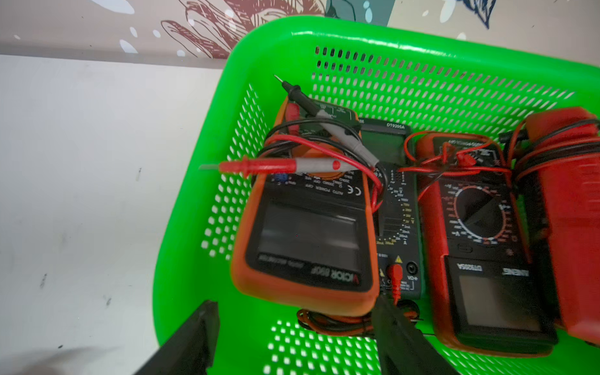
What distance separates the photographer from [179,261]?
11.9 centimetres

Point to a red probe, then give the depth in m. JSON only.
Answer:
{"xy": [258, 167], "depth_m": 0.129}

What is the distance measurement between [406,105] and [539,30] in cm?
26.2

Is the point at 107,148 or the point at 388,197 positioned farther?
the point at 107,148

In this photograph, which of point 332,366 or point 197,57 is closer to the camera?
point 332,366

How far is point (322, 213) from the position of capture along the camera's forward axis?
0.444ft

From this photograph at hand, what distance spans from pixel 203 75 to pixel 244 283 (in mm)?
273

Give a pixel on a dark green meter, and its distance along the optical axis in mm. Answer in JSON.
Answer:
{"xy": [398, 210], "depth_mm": 205}

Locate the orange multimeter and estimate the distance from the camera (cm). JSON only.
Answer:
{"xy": [309, 236], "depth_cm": 12.8}

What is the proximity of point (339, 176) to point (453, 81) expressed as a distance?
162 mm

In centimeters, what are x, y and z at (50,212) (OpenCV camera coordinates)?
(-25.1, 2.3, 21.3)

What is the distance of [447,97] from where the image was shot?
0.22 meters

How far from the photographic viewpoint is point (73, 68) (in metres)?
0.28

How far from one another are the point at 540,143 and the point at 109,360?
0.40m

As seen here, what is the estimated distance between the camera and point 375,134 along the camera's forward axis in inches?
9.27

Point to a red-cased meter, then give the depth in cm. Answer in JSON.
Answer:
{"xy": [477, 230], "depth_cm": 19.8}

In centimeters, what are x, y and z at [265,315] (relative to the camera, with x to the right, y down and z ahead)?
(-2.7, 9.3, 16.9)

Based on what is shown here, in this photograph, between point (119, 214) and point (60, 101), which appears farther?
point (60, 101)

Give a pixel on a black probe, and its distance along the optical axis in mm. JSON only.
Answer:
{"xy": [320, 113], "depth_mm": 168}

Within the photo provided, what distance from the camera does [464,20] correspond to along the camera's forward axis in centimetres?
29.5

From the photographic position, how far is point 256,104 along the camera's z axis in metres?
0.20

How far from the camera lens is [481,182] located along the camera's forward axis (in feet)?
0.70
